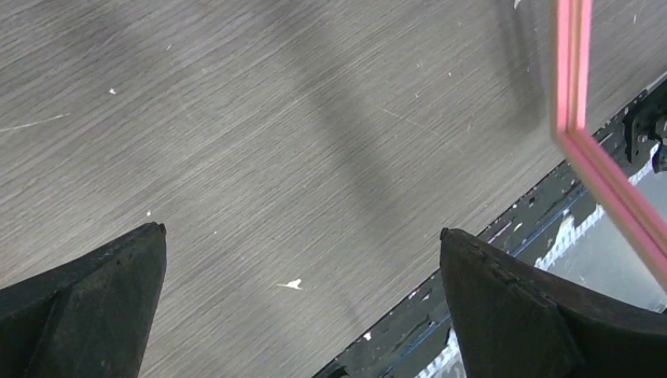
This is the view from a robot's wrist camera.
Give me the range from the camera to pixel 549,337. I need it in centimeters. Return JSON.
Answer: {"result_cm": 8.4}
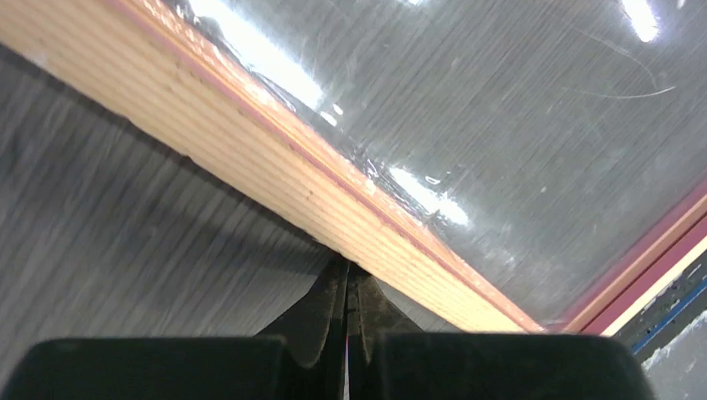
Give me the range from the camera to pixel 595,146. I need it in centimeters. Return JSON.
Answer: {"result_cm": 17.7}
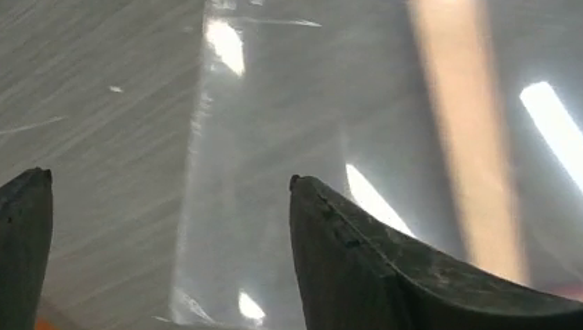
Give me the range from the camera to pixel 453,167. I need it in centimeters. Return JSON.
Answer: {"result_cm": 24.1}
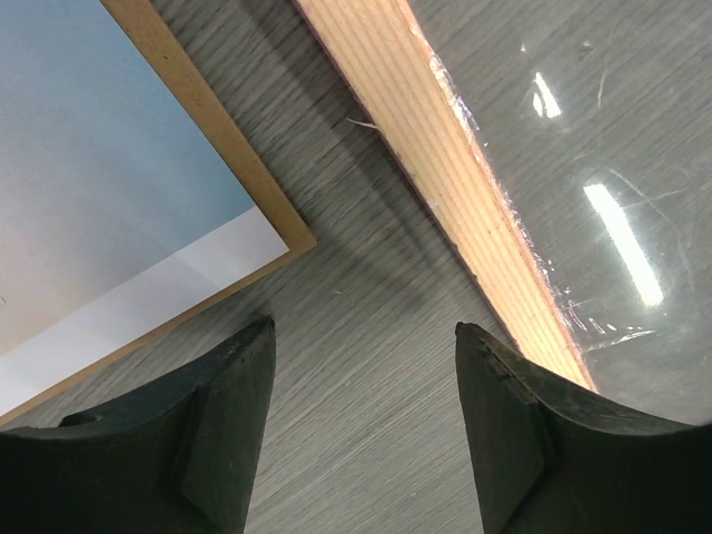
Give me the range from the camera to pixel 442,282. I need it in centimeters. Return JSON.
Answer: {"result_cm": 15.6}
